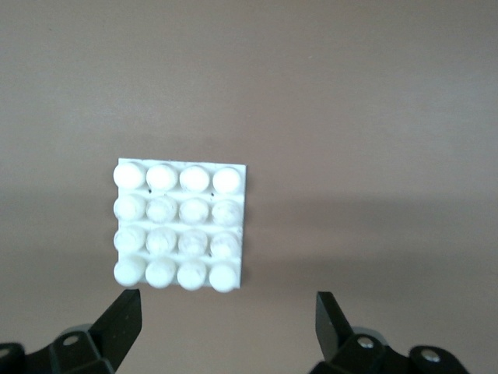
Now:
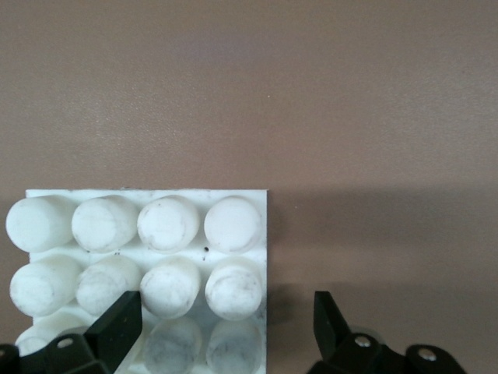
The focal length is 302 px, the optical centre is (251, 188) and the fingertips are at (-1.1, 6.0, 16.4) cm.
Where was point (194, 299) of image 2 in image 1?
[206, 217]
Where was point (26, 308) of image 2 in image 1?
[122, 217]
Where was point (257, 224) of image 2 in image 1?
[239, 181]
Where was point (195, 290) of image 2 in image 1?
[207, 213]
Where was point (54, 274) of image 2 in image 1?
[136, 201]
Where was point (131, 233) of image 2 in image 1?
[175, 183]
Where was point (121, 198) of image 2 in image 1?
[170, 165]
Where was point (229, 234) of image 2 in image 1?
[225, 185]
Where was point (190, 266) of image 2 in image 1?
[203, 202]
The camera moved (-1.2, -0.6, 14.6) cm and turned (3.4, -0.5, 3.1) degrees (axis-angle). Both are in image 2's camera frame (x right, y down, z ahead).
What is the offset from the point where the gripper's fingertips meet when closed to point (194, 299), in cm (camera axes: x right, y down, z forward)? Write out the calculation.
Same point in image 1: (206, 217)
Lens distortion: small
Corrected for the turn = (206, 217) rotated by (-3.4, 0.5, -3.1) degrees = (210, 237)
Parallax in y = 237 - 299 = -62 px
Pixels from centre = 237 - 188 = 49 px
Depth = (focal length * move down - pixels from centre * move ahead) / parallax = (302 * (-0.6) - 49 * 14.6) / (-62) = (-181.2 - 715.4) / (-62) = -896.6 / (-62) = 14.5 cm
Right of the camera = (x - centre x) * depth / focal length = (194 - 251) * 14.5 / 302 = -2.7 cm
Down from the camera = (y - centre y) * depth / focal length = (299 - 188) * 14.5 / 302 = 5.3 cm
Offset = (right, down, depth) - fingertips = (-2.7, 5.3, 14.5) - (-1.1, 6.0, 16.4) = (-1.6, -0.7, -1.9) cm
Would closing now pinch that exact spot? yes
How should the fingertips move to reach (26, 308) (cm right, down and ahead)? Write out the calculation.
Same point in image 1: (122, 217)
Lens distortion: small
Corrected for the turn = (122, 217) rotated by (-3.4, 0.5, -3.1) degrees = (126, 242)
Parallax in x = 126 - 26 = 100 px
Pixels from centre = 126 - 251 = -125 px
Depth = (focal length * move right - pixels from centre * move ahead) / parallax = (302 * (-1.2) - (-125) * 14.6) / 100 = (-362.4 - (-1825)) / 100 = 1462.6 / 100 = 14.6 cm
Right of the camera: about -11.0 cm
Down from the camera: about 5.9 cm
Offset = (right, down, depth) - fingertips = (-11.0, 5.9, 14.6) - (-1.1, 6.0, 16.4) = (-9.9, -0.1, -1.8) cm
Would closing now pinch that exact spot? no
